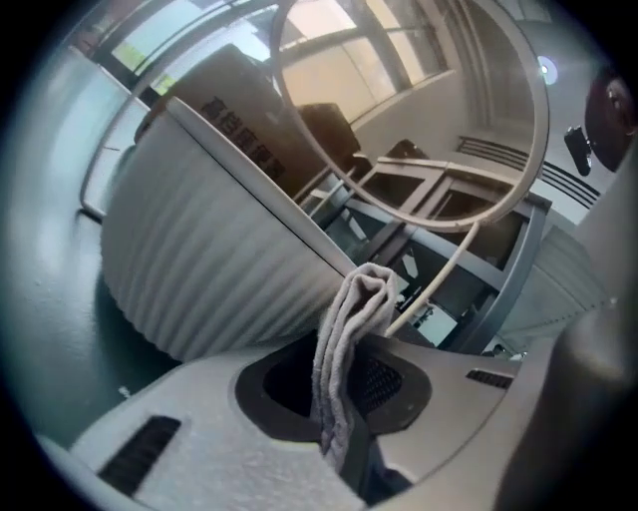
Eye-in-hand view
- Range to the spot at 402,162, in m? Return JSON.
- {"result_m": 0.636}
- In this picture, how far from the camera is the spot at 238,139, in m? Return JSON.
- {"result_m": 0.422}
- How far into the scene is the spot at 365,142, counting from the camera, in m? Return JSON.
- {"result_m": 0.721}
